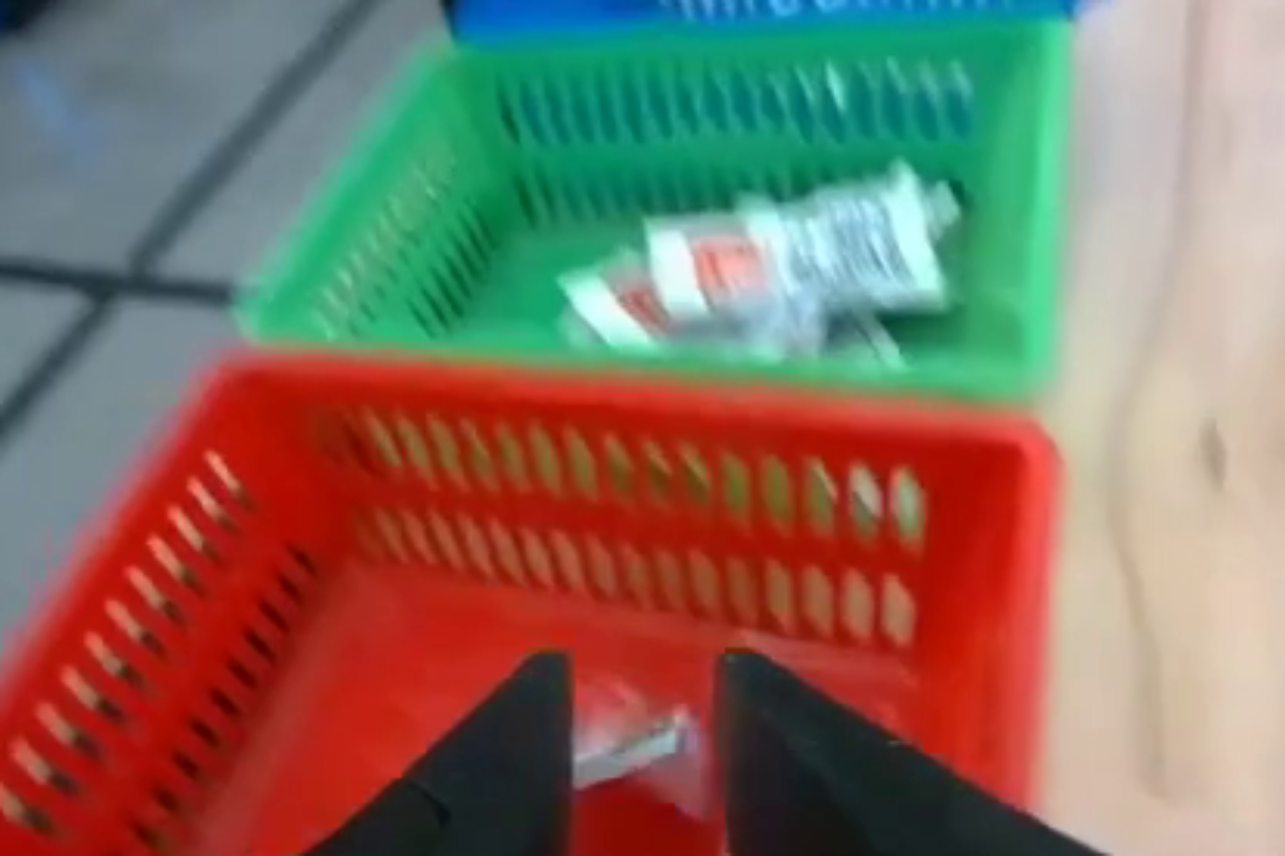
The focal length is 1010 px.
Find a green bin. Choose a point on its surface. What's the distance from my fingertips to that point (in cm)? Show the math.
Where the fingertips would meet: pixel (650, 702), depth ~ 11.0 cm
Green bin: pixel (546, 141), depth ~ 26.8 cm
Forward = object depth - fingertip depth = 26.8 - 11.0 = 15.8 cm
Right of the fingertips ~ -1.3 cm
Down from the fingertips ~ -12.1 cm
Distance = sqrt(forward**2 + right**2 + down**2) = sqrt(15.8**2 + (-1.3)**2 + (-12.1)**2) = 19.9 cm
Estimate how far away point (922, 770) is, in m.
0.08
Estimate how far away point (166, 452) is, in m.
0.19
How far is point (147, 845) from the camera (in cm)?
18.5
